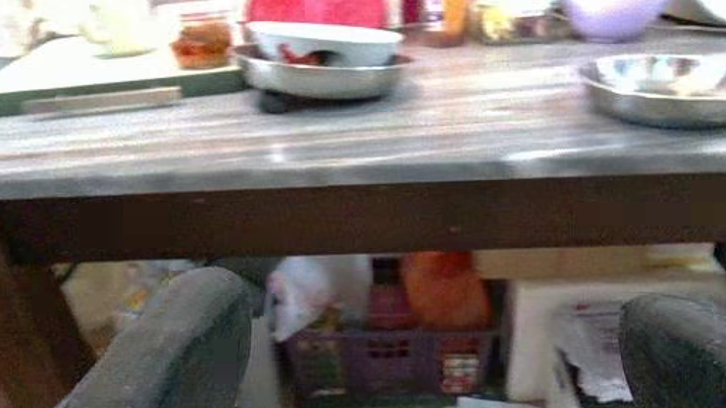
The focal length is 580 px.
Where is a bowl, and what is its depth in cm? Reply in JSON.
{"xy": [349, 47], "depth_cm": 52.1}
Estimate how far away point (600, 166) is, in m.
0.427
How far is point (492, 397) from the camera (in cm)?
117.7
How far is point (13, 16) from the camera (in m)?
0.959
